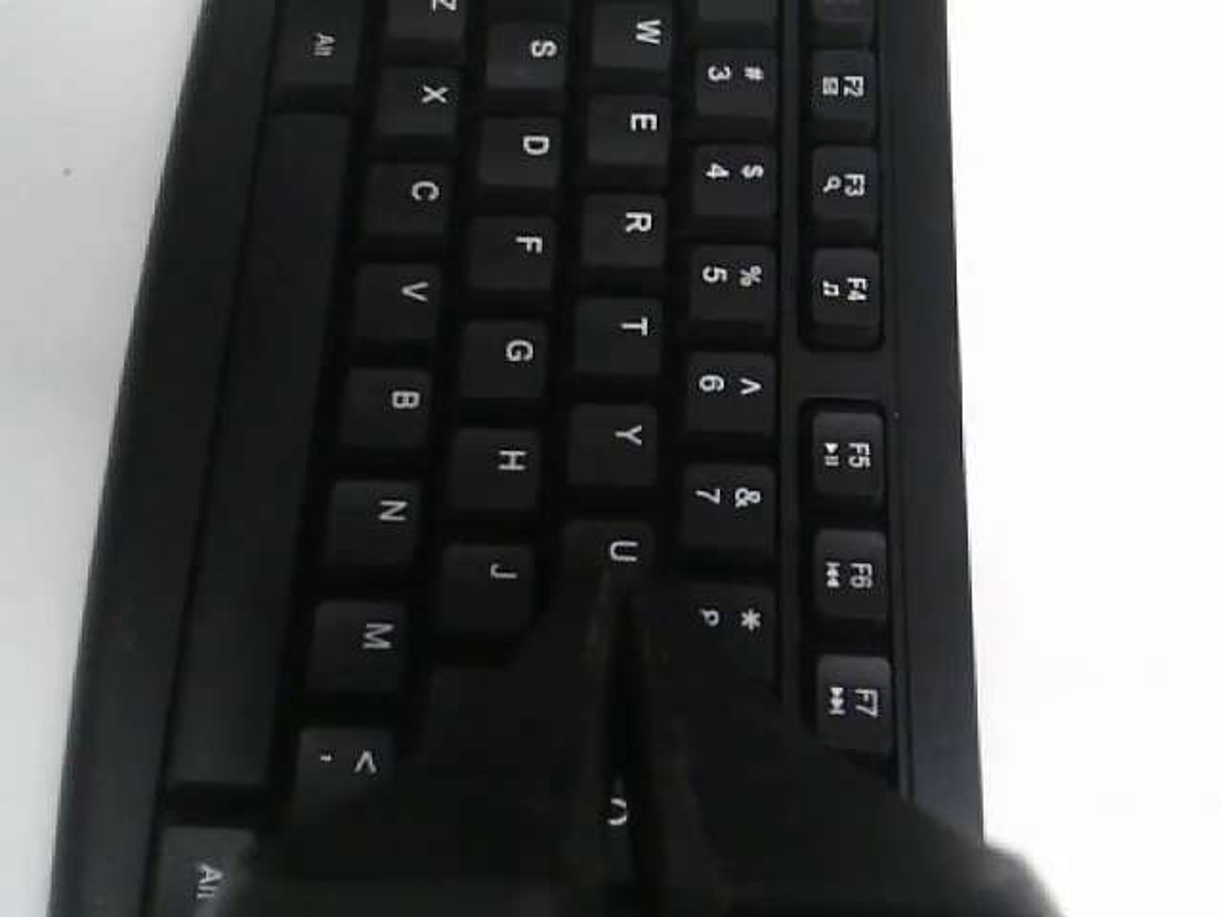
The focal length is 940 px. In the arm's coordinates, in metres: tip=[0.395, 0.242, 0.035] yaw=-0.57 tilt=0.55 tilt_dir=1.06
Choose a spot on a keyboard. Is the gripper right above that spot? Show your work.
Keyboard: at (531, 291)
Going straight down, the gripper lands at: (621, 672)
Error right in the image ≈ -0.017 m
Error up in the image ≈ 0.063 m
Image right, in the arm's axes = (cos(yaw), sin(yaw)) = (cos(-0.57), sin(-0.57)) = (0.842, -0.540)
Image up, in the arm's axes = (-sin(yaw), cos(yaw)) = (0.540, 0.842)
Move = error right × image right + error up × image up = -0.017 × (0.842, -0.540) + 0.063 × (0.540, 0.842) = (0.020, 0.062) m
Goal = tip + move = (0.395, 0.242) + (0.020, 0.062) = (0.415, 0.304) m
Length of the move = √(0.020² + 0.062²) = 0.065 m
Lined up (within 0.02 m)? 0.065 ≥ 0.02, so no
